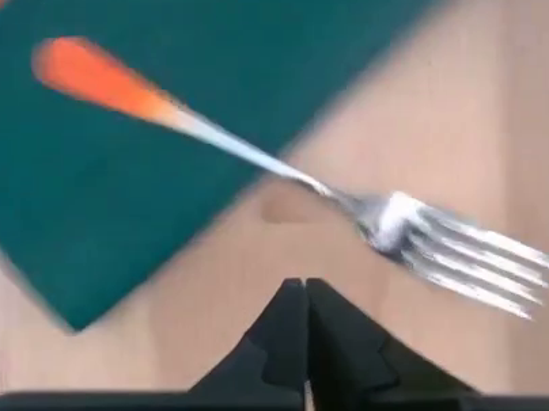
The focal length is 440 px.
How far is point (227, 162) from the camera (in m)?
0.160
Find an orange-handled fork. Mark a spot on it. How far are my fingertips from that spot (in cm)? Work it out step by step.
Where the fingertips would meet: at (300, 299), depth ~ 10.9 cm
Orange-handled fork: at (230, 140), depth ~ 15.9 cm
Forward = object depth - fingertip depth = 15.9 - 10.9 = 5.0 cm
Right of the fingertips ~ -2.0 cm
Down from the fingertips ~ -4.9 cm
Distance = sqrt(forward**2 + right**2 + down**2) = sqrt(5.0**2 + (-2.0)**2 + (-4.9)**2) = 7.3 cm
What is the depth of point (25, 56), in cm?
16.9
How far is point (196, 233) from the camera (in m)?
0.162
